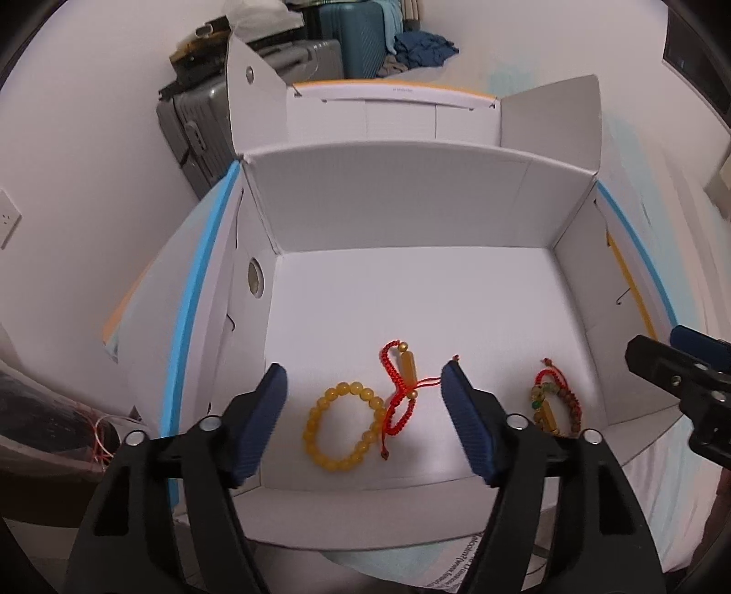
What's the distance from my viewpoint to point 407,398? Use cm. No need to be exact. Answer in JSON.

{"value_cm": 21}

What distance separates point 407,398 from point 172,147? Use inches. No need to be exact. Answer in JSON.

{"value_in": 29}

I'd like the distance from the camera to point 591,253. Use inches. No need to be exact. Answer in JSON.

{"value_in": 9}

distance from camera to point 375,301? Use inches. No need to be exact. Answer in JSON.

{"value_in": 10}

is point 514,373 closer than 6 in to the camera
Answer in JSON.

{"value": false}

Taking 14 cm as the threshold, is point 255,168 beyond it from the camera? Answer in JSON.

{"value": true}

